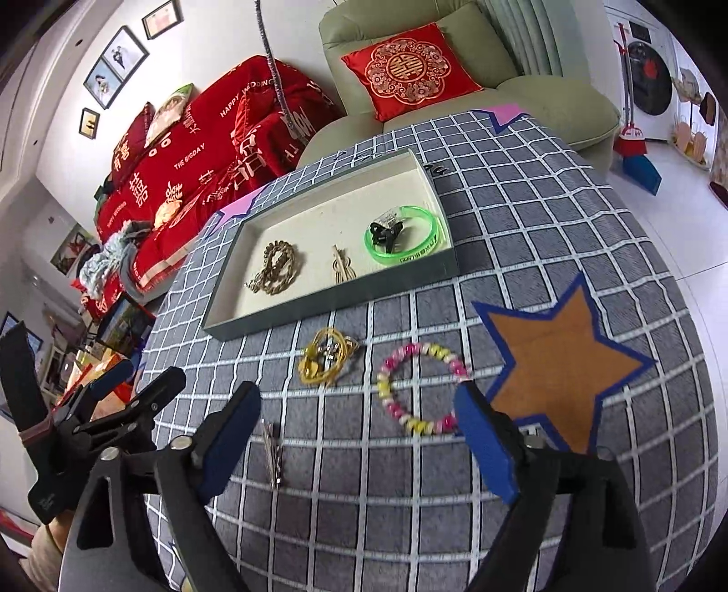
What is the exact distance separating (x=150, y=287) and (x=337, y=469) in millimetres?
1826

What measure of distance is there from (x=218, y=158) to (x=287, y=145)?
85.2 centimetres

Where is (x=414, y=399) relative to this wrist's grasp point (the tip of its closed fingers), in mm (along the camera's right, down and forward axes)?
(40, 26, 60)

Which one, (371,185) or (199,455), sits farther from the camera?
(371,185)

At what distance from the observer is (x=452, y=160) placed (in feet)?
1.074

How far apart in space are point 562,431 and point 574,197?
0.780 feet

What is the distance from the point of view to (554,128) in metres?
0.448

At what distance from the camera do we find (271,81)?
1066 mm

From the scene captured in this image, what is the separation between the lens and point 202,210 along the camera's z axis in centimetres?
107.1

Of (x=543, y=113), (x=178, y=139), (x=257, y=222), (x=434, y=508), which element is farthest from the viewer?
(x=178, y=139)

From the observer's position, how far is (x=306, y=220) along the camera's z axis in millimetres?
385

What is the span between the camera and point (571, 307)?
168 mm

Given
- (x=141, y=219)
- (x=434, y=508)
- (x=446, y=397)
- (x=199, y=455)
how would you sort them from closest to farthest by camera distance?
(x=199, y=455) < (x=434, y=508) < (x=446, y=397) < (x=141, y=219)

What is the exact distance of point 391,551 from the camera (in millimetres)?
134

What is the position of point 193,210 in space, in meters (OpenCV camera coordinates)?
(-0.777, -0.481, 1.110)

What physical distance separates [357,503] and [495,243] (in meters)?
0.244

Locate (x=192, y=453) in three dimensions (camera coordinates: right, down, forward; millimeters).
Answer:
(-50, 43, 67)

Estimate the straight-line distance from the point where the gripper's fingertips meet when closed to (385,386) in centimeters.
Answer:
7.6

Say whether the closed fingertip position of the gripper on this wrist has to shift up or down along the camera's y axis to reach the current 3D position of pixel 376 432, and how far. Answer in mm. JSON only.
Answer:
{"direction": "down", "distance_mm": 51}

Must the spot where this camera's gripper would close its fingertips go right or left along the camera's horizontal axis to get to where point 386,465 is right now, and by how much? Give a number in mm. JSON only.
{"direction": "right", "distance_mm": 20}

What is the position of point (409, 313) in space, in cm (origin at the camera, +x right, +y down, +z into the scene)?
(4.4, 0.2, 23.0)

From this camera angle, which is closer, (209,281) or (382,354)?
(382,354)

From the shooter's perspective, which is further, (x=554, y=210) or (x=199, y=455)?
(x=554, y=210)

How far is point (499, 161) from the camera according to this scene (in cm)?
29.2

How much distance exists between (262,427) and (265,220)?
32.0 cm

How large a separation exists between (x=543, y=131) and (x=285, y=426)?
1.645 ft

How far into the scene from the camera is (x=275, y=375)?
25.5 centimetres
